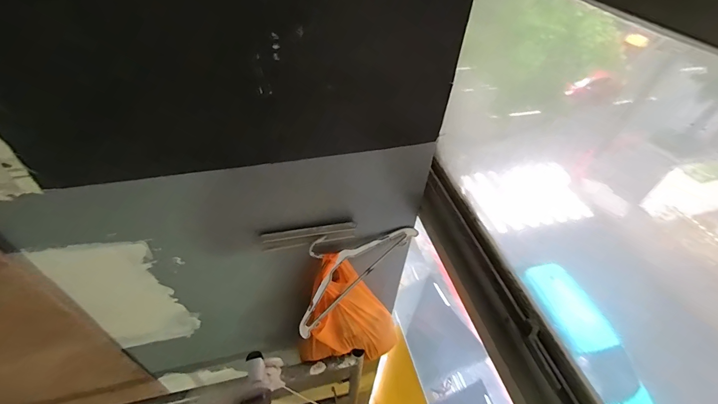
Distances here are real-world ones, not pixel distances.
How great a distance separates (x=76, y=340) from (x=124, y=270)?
1.201 feet

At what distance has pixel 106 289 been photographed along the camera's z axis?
753mm

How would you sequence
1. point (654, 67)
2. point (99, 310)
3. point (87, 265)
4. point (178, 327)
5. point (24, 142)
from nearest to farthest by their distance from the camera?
point (24, 142) < point (654, 67) < point (87, 265) < point (99, 310) < point (178, 327)

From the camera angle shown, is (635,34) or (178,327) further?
(178,327)

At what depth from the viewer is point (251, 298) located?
3.206 feet

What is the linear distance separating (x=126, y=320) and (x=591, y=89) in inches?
46.87

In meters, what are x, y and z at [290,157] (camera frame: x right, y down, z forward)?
(-0.136, -0.089, 0.651)

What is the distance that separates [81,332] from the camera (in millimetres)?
880

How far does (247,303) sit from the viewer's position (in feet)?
3.218

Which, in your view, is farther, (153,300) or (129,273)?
(153,300)

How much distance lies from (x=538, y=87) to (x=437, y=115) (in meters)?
0.232

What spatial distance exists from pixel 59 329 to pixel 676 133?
1383 millimetres

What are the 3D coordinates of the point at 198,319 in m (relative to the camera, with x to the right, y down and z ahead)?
(-0.457, 0.337, 0.942)

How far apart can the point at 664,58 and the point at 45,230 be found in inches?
44.16

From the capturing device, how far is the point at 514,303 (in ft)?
2.029

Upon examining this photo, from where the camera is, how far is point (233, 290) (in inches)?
35.77

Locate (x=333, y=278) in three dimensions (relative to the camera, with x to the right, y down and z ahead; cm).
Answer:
(-7.0, 21.1, 91.2)

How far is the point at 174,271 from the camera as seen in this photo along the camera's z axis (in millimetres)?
779

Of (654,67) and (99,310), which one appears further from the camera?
(99,310)

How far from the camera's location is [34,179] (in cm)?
54.0

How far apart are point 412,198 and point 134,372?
3.353 feet

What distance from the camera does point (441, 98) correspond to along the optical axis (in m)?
0.627

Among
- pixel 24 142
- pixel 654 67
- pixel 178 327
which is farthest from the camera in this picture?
pixel 178 327
